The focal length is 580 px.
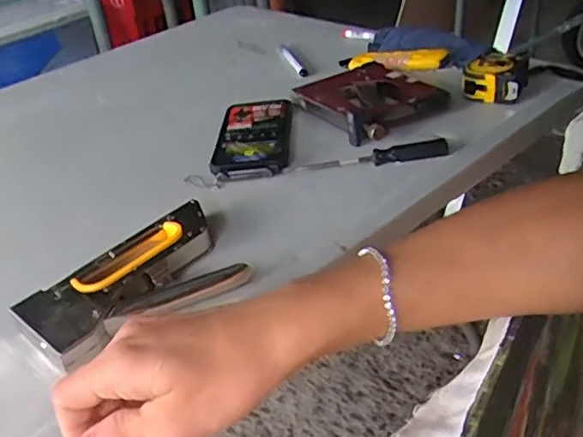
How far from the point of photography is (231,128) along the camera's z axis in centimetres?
66.1

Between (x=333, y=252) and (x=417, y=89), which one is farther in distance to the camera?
(x=417, y=89)

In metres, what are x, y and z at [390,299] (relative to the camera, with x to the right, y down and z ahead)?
(0.046, 0.038, 0.271)

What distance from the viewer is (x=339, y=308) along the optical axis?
27.0cm

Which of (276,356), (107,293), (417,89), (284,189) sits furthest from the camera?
(417,89)

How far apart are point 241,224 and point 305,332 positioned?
244mm

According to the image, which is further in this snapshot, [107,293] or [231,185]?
[231,185]

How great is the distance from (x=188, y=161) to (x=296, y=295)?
364 mm

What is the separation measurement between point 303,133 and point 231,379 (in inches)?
16.50

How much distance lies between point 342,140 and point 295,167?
0.065 metres

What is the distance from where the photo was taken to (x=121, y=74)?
2.954 feet

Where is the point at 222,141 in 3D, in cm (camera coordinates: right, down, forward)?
(-7.6, -8.4, 63.4)

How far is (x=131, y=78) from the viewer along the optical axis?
0.891 m

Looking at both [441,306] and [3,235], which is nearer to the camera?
[441,306]

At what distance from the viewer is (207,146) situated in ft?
2.068

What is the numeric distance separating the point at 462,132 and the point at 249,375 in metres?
0.415

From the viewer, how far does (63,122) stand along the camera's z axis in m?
0.762

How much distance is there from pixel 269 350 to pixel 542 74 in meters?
0.530

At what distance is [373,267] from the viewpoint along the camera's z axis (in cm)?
28.1

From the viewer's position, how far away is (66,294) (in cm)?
42.6

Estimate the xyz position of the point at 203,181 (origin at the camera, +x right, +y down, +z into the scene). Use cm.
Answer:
(-8.9, -3.8, 58.5)

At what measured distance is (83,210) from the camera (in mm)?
582

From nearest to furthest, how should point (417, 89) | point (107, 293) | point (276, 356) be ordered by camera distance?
point (276, 356), point (107, 293), point (417, 89)
